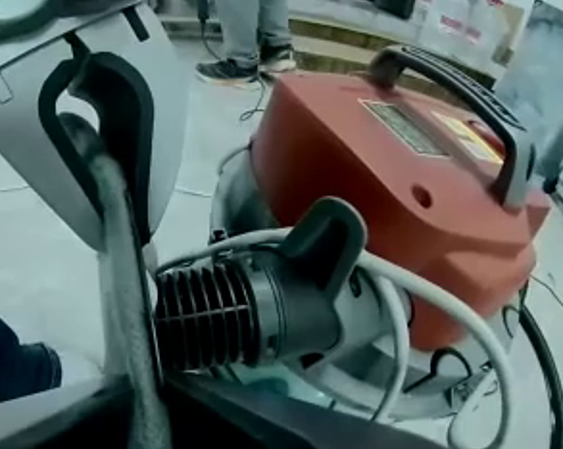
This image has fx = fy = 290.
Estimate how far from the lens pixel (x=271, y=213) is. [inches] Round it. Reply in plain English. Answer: It's about 7 in away.
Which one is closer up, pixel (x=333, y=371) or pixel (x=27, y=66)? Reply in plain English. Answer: The closer one is pixel (x=27, y=66).
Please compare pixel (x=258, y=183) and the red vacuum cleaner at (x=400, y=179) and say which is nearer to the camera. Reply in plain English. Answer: That would be the red vacuum cleaner at (x=400, y=179).
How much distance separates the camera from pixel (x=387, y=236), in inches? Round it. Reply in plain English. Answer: It's roughly 6 in from the lens.
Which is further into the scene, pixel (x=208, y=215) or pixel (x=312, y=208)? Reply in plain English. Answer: It would be pixel (x=208, y=215).
